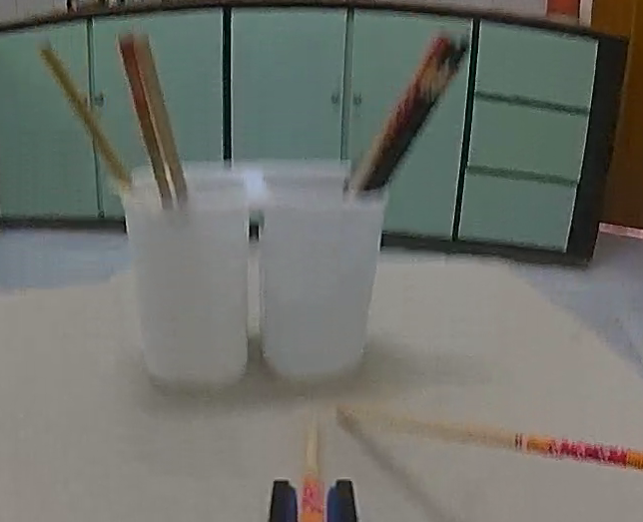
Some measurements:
Tell me the distance from the viewpoint to the spot at pixel [327, 340]. (in m) It's about 0.4 m away.
Guess how far the spot at pixel [511, 161] is from the lens. (in m) 1.8 m.
What is the depth value of the spot at pixel [252, 121], in m? Somewhere near 1.9 m.
depth of the spot at pixel [247, 219]
(in m) Estimated at 0.3 m.
how much behind the spot at pixel [112, 452] is the spot at pixel [213, 70]
(in m) It's 1.5 m deeper.
What's the as-the-crow-flies distance from the spot at pixel [327, 340] to the spot at pixel [511, 161], in m? Straight line: 1.6 m.
please estimate depth for the spot at pixel [358, 139]
(in m) Around 1.8 m.
